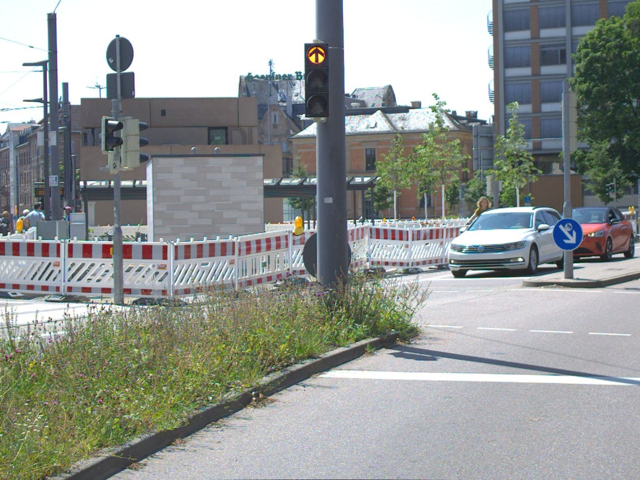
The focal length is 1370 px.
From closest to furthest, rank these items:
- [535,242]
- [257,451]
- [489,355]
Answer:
[257,451], [489,355], [535,242]

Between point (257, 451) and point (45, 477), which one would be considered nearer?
point (45, 477)

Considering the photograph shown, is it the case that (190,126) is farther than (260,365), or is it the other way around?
(190,126)

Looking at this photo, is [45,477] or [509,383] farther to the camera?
[509,383]

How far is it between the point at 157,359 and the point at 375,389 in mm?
2146

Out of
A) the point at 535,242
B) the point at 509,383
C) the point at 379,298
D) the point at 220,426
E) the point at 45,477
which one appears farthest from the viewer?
the point at 535,242

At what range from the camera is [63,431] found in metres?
7.34

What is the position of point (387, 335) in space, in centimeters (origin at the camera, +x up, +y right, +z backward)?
(-101, 72, -1462)

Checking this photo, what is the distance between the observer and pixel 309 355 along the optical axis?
12.5 metres

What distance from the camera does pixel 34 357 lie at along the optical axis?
31.4 ft

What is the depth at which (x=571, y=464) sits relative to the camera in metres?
8.20

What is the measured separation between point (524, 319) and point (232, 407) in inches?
355

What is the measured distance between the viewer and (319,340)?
12.5 m

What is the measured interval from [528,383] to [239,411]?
10.2 feet

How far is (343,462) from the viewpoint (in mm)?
8241

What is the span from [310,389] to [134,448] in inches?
144

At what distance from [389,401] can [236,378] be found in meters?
1.27

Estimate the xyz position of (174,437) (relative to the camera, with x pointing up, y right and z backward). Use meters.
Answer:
(-1.21, -0.90, -8.48)

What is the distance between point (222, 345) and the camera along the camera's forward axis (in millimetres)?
10986

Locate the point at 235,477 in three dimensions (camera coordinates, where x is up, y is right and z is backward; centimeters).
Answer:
(-135, -49, -784)

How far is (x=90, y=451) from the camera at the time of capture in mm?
7712

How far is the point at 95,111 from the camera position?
70235mm

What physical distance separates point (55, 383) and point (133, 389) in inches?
25.4
